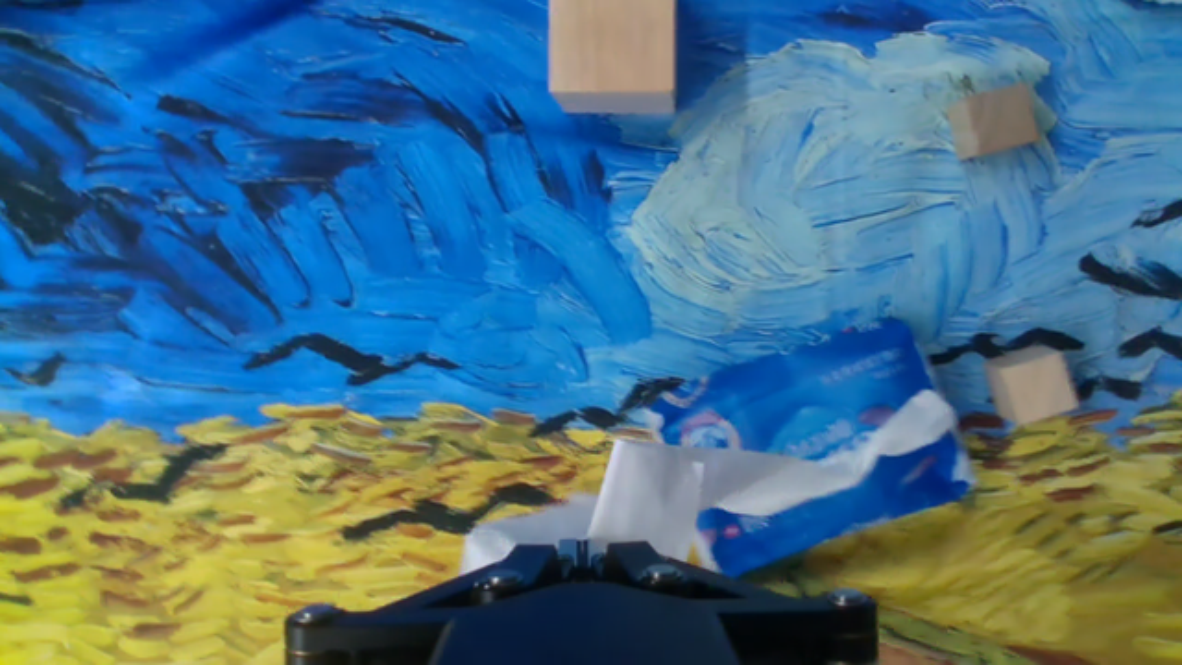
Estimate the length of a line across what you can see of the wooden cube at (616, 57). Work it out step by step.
Real span ≈ 5.8 cm
Opposite edges: (551, 57), (675, 57)
Span in pixels = 675 − 551 = 124 px
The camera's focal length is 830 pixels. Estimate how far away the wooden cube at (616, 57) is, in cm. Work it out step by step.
Distance from the camera = focal length × real span ÷ span in pixels = 830 × 5.8 ÷ 124 = 38.8 cm
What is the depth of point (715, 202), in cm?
44.8
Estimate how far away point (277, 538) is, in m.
0.479
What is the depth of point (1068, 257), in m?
0.439
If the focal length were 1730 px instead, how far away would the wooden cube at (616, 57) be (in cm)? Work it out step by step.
Distance from the camera = focal length × real span ÷ span in pixels = 1730 × 5.8 ÷ 124 = 80.9 cm
